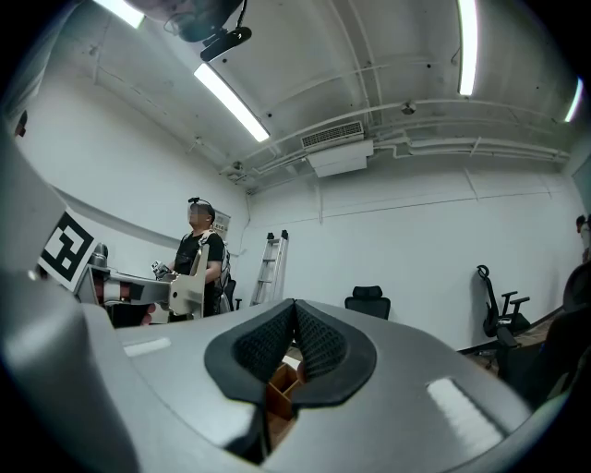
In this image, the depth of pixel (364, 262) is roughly 6.09 m.
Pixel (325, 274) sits 6.78 m from the camera.
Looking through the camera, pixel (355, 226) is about 6.84 m away.
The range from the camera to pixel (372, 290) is 5.02 m.
